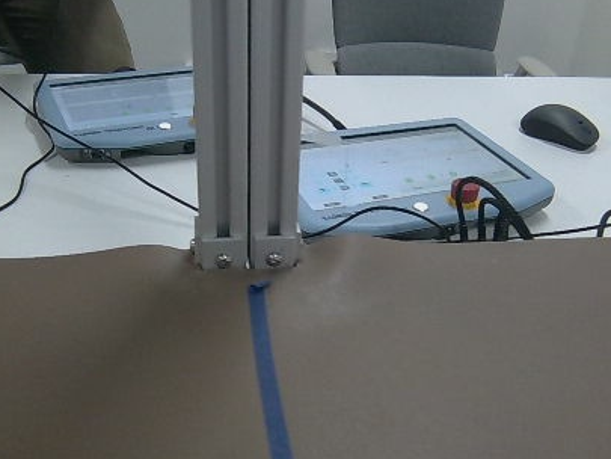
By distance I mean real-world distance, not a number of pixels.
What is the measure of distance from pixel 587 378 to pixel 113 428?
25.5 centimetres

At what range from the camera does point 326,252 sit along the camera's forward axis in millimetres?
480

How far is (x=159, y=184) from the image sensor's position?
76.6 cm

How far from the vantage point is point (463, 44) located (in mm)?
1647

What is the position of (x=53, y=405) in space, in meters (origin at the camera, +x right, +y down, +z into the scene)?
(-0.126, 0.088, 0.350)

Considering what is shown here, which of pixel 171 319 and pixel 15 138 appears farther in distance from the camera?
pixel 15 138

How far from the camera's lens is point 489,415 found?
35.7cm

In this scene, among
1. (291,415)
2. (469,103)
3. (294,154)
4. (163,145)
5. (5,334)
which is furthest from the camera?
(469,103)

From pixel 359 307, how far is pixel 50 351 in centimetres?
18.1

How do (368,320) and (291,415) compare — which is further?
(368,320)

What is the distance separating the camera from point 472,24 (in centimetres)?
163.3

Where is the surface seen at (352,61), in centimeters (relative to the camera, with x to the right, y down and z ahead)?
(10.7, -38.5, 161.9)

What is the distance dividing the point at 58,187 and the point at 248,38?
0.42 meters

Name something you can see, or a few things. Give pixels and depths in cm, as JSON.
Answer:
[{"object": "aluminium post", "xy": [245, 76], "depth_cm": 41.1}]

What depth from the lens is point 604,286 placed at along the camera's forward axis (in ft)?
1.52

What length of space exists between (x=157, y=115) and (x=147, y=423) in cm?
58.4

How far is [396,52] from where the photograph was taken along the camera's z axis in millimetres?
1627

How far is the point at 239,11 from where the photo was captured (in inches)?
15.55
